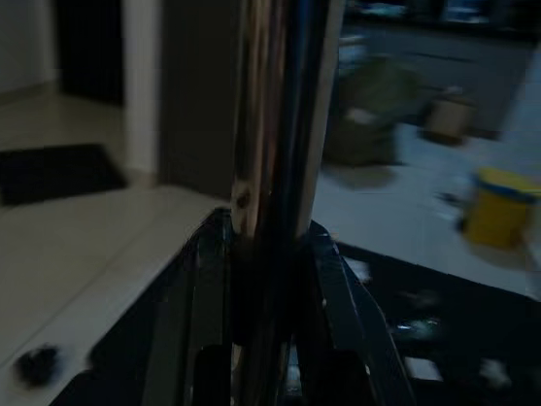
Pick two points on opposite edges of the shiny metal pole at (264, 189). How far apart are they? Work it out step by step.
True span ≈ 1.6 cm
Endpoints: (232, 188), (314, 193)
Span in the image = √((314 - 232)² + (193 - 188)²) = 82 px
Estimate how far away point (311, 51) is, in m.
0.065
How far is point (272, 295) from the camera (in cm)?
8.1
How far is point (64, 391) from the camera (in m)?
0.847
